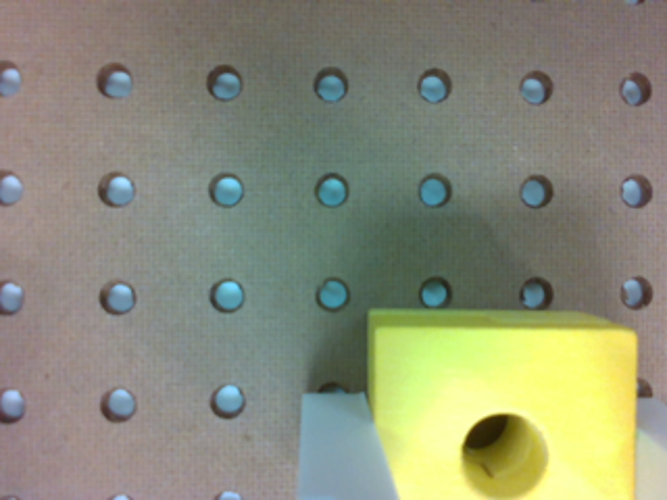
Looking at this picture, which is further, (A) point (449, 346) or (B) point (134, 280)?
(B) point (134, 280)

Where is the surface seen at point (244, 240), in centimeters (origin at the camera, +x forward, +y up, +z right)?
(14.8, 0.2, -2.1)

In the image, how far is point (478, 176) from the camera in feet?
0.500

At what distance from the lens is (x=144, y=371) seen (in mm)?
147

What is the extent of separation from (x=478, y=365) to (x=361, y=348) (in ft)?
0.127

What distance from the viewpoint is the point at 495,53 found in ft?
0.501

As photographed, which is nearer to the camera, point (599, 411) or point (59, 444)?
point (599, 411)

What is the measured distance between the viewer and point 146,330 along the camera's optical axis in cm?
14.7

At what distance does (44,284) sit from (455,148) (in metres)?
0.099

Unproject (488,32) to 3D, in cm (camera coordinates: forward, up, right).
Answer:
(15.2, 5.1, 3.6)

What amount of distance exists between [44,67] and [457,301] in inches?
4.28

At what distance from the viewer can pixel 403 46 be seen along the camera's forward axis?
15.1 centimetres

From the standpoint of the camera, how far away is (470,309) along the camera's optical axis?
0.494 ft

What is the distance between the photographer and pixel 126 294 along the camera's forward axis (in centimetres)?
14.7

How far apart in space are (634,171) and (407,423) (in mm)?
86

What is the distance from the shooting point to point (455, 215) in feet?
0.499

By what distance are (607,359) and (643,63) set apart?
0.260 ft

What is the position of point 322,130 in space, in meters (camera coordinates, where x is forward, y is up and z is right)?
(0.150, 0.028, -0.003)

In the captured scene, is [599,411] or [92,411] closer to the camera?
[599,411]

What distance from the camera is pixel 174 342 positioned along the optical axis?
14.8 centimetres

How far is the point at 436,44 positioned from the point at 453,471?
95mm
